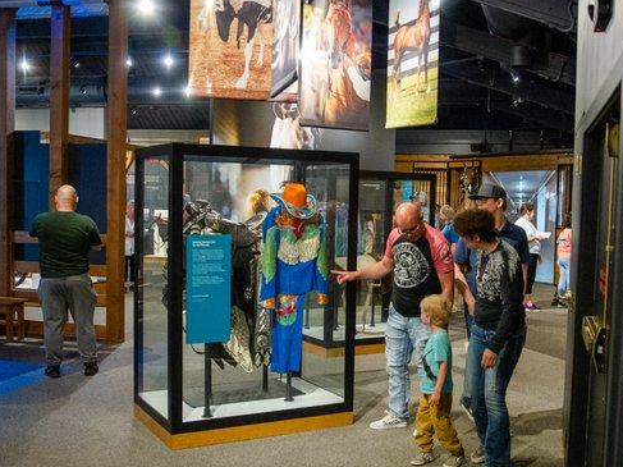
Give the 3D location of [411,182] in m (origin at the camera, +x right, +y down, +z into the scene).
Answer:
(1.15, -0.59, 8.38)

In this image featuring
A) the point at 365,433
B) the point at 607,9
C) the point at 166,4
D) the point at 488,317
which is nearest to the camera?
the point at 607,9

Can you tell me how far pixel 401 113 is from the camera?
722cm

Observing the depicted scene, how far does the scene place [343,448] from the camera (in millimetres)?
4628

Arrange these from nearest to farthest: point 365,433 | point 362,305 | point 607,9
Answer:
point 607,9
point 365,433
point 362,305

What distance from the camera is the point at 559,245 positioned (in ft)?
38.2

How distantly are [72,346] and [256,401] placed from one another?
340 cm

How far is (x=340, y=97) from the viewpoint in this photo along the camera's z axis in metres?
6.67

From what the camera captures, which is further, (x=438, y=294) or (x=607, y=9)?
(x=438, y=294)

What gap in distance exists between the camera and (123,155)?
7.76 m

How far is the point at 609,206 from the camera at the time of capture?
3250 mm

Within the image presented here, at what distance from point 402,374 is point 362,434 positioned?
1.60 feet

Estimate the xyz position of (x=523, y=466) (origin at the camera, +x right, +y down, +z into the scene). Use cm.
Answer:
(128, 141, 436)

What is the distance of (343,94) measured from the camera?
672 centimetres

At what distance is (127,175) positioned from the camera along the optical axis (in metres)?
8.64

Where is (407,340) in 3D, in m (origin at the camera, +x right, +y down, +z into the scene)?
(0.64, 0.72, 4.86)

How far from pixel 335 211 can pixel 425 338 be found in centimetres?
142

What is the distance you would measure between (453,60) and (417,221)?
349 inches

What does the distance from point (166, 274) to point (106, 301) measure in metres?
3.40

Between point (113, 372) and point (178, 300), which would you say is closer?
point (178, 300)

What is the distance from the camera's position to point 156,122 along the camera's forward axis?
1986 centimetres

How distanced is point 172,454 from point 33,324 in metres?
4.33

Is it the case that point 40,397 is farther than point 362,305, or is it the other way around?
point 362,305
